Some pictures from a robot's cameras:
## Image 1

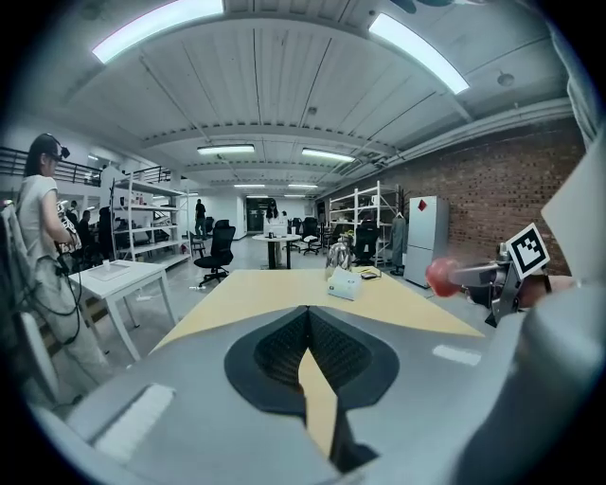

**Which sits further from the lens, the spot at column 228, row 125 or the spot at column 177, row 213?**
The spot at column 177, row 213

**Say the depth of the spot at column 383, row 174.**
Approx. 11.0 ft

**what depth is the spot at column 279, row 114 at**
Approx. 6.1 ft

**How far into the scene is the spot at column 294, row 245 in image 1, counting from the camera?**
Approx. 16.7 ft

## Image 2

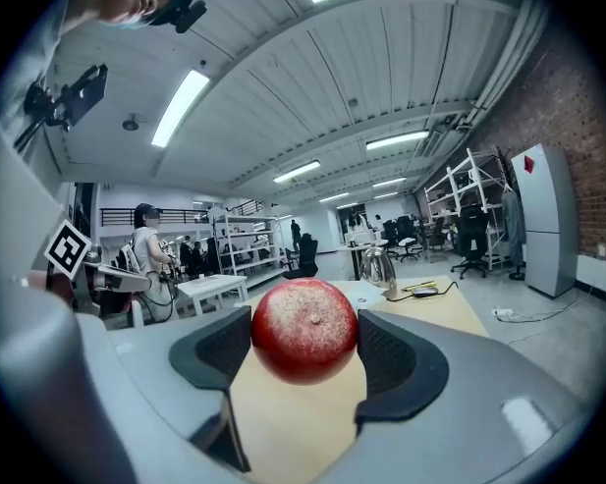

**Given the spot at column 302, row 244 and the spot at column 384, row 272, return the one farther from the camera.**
The spot at column 302, row 244

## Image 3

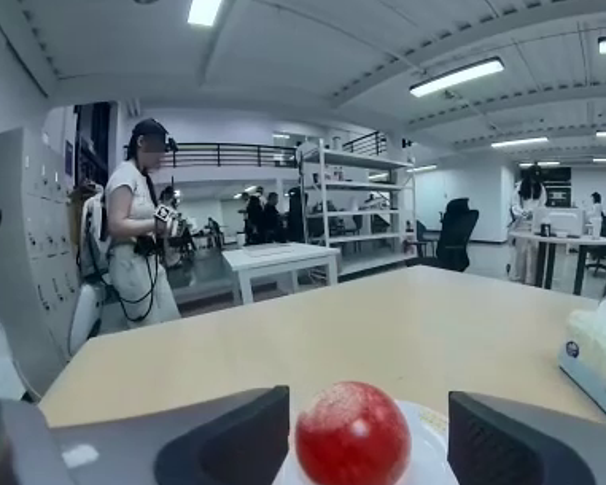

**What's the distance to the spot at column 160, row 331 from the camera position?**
Approx. 1.6 ft

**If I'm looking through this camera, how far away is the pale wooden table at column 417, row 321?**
Approx. 1.2 ft

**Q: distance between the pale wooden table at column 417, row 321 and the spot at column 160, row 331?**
Approx. 1.7 ft

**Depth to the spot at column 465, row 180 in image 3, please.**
Approx. 14.3 ft

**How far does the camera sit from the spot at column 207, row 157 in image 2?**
Approx. 7.3 ft

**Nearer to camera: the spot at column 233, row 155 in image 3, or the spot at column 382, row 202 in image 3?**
The spot at column 382, row 202 in image 3

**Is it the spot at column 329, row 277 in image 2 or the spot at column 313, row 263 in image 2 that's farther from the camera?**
The spot at column 329, row 277 in image 2

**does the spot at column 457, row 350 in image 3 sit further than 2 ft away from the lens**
Nope

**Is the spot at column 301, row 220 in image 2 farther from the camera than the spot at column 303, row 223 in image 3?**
Yep

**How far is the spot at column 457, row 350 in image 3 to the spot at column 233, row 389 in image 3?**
Approx. 1.0 ft

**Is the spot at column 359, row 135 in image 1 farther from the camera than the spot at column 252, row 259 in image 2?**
Nope

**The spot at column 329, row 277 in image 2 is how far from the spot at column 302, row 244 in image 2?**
Approx. 3.8 ft

